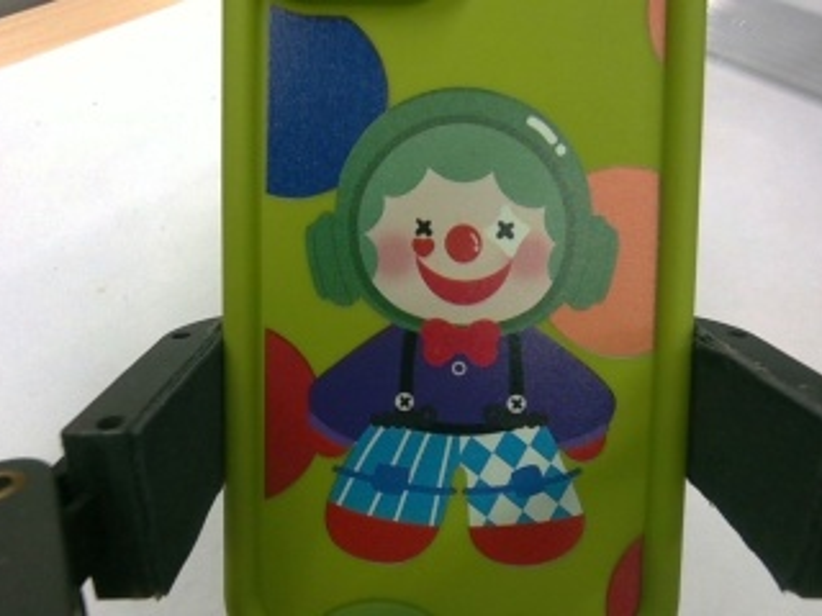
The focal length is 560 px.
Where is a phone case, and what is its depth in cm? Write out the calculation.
Pixel: (461, 134)
Edge pixels: (224, 308), (689, 308)
Apparent size = 689 − 224 = 465 px
Real size ≈ 6.8 cm
Distance = focal length × real size / apparent size = 560 × 6.8 / 465 = 8.2 cm
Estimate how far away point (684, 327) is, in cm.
8.1
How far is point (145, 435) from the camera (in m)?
0.06
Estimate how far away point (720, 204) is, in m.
0.24
